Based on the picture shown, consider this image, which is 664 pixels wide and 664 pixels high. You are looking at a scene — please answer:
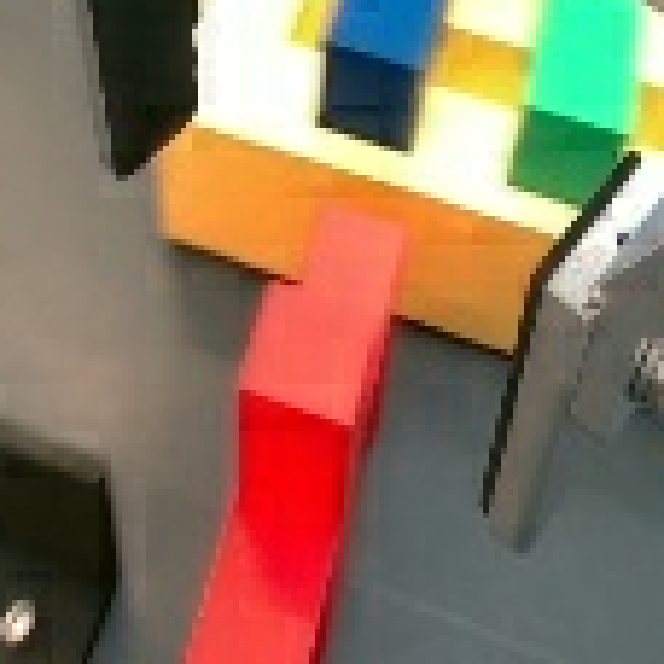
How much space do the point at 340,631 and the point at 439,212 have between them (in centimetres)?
12.0

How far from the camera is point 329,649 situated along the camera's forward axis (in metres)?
0.301

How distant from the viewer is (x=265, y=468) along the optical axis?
0.240 metres

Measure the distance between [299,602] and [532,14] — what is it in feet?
0.791

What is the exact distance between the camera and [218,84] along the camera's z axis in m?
0.360

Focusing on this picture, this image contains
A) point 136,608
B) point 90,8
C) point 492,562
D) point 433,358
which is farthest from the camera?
point 433,358

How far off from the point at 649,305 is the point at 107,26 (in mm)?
100

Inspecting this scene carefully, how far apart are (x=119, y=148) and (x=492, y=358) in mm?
222

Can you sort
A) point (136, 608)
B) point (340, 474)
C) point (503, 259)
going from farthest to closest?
point (503, 259) → point (136, 608) → point (340, 474)

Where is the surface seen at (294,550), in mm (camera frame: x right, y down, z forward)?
(-10, 44, 242)

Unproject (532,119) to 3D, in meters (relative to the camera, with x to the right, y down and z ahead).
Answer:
(0.069, -0.054, 0.326)

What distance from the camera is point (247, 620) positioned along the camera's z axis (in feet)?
0.756

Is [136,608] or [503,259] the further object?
[503,259]

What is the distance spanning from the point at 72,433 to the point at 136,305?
0.175ft

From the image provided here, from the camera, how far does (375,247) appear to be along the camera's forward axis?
30.2 centimetres

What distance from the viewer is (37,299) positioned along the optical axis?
0.368 metres

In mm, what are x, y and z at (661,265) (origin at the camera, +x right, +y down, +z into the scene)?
(39, -6, 113)

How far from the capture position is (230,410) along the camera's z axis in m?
0.348

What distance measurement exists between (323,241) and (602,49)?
11.9cm

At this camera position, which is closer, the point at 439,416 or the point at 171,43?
the point at 171,43

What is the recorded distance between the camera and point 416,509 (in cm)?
33.2

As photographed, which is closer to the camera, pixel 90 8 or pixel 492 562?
pixel 90 8

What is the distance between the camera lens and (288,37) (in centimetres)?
38.8
